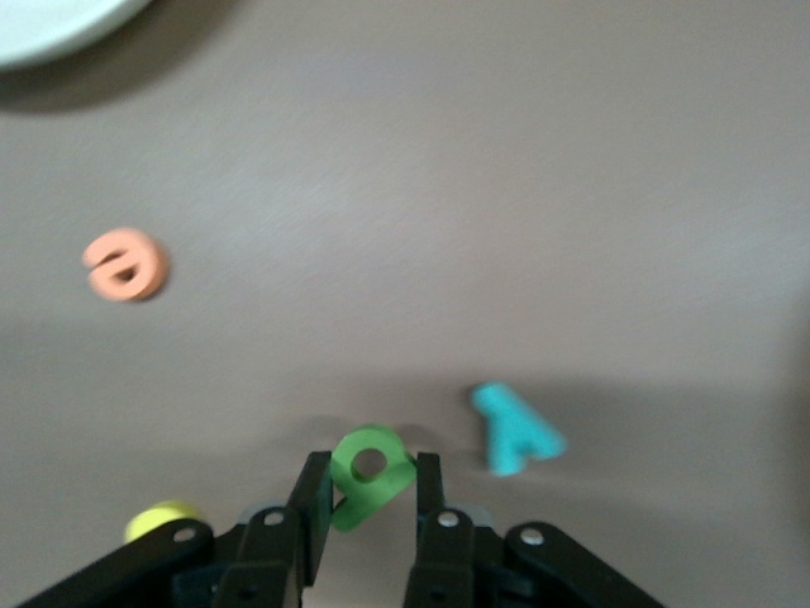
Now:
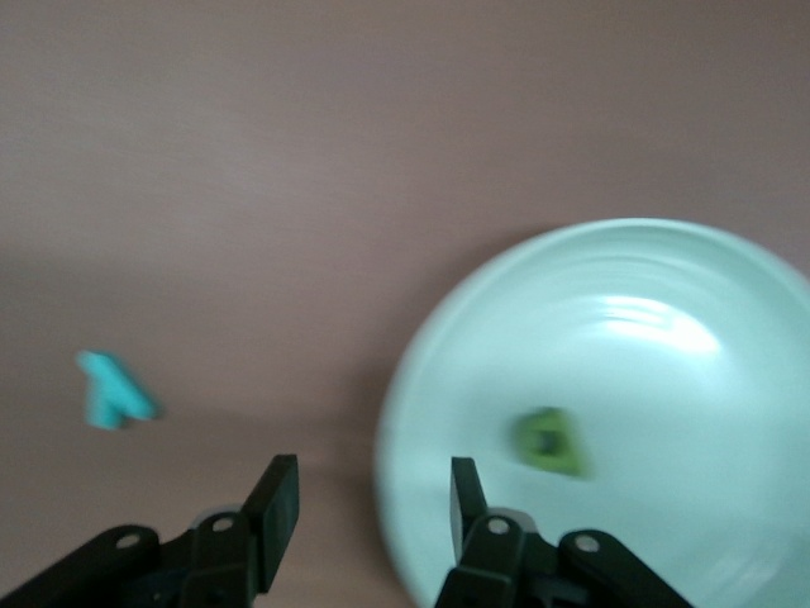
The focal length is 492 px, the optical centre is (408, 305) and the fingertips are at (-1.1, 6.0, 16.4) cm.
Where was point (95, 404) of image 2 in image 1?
[499, 447]
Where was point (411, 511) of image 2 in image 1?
out of view
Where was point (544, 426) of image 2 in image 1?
out of view
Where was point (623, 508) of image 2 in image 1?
out of view
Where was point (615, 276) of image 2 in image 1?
out of view
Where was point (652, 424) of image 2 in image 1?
out of view
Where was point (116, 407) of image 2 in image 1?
[520, 447]
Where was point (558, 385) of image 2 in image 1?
out of view
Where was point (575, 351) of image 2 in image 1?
out of view
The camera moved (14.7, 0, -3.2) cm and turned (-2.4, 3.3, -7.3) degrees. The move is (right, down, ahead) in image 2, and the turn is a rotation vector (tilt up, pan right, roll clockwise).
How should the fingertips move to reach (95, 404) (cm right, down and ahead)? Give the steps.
In image 1: (499, 447)
Lens distortion: small
Without the rotation = (499, 447) rotated by (2.4, -3.3, 7.3) degrees = (452, 432)
Parallax in x = 452 - 95 = 357 px
Pixels from centre = 452 - 408 = 44 px
Depth = (focal length · move right - pixels from centre · move ahead) / parallax = (492 · 14.7 - 44 · (-3.2)) / 357 = (7232.4 - (-140.8)) / 357 = 7373.2 / 357 = 20.7 cm
Right of the camera ≈ -13.4 cm
Down from the camera ≈ 4.2 cm
Offset = (right, down, depth) - fingertips = (-13.4, 4.2, 20.7) - (-1.1, 6.0, 16.4) = (-12.3, -1.8, 4.3) cm
Between the fingers? no
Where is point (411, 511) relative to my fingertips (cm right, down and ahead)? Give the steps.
In image 1: out of view, so can't triangulate
Depth by eye ≈ 20.2 cm
Right of the camera = (x - centre x) · depth / focal length = (411 - 408) · 20.2 / 492 = 0.1 cm
Down from the camera = (y - centre y) · depth / focal length = (511 - 305) · 20.2 / 492 = 8.5 cm
Offset = (right, down, depth) - fingertips = (0.1, 8.5, 20.2) - (-1.1, 6.0, 16.4) = (1.2, 2.5, 3.8) cm
Between the fingers? no
